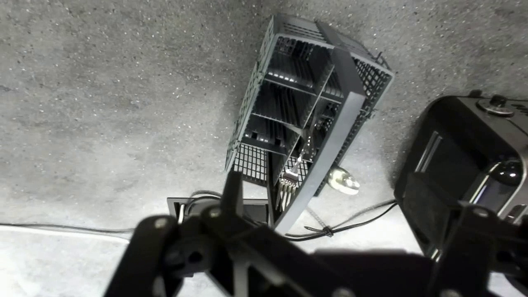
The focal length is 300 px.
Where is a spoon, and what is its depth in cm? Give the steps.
Position in the image: (342, 180)
Endpoints: (339, 191), (348, 172)
Size in pixels = √((348 − 339)² + (191 − 172)²) = 21 px
Actual size ≈ 3.0 cm
Depth = focal length × actual size ÷ size in pixels = 300 × 3.0 ÷ 21 = 42.9 cm
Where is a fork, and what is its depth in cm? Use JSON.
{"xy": [290, 177], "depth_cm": 41.4}
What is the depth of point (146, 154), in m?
0.562
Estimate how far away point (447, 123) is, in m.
0.474
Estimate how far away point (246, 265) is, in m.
0.094
